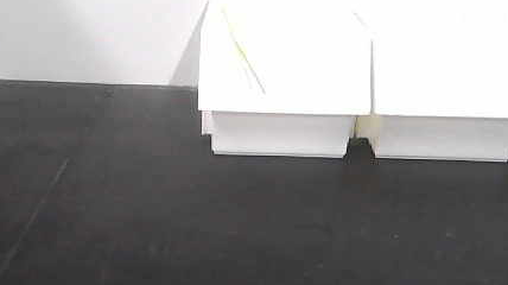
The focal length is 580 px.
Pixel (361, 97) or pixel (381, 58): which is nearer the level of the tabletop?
Pixel (361, 97)
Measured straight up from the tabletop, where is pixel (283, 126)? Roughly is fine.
3 cm
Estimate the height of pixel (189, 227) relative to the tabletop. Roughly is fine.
0 cm
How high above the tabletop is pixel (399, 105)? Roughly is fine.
6 cm
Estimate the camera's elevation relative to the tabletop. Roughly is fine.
24 cm
